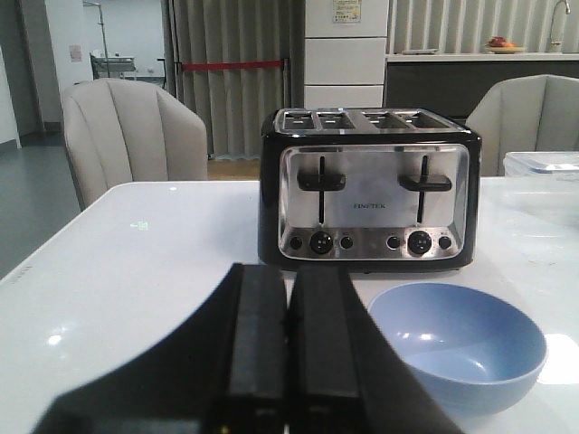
In the comparison between pixel (164, 312) and pixel (520, 127), the closer to the camera is pixel (164, 312).
Of pixel (135, 346) and pixel (73, 93), the shallower in depth is pixel (135, 346).
In this photo, of pixel (313, 170) and pixel (161, 343), the one closer to the camera is pixel (161, 343).
The z-distance from the camera to pixel (149, 380) is 6.9 centimeters.
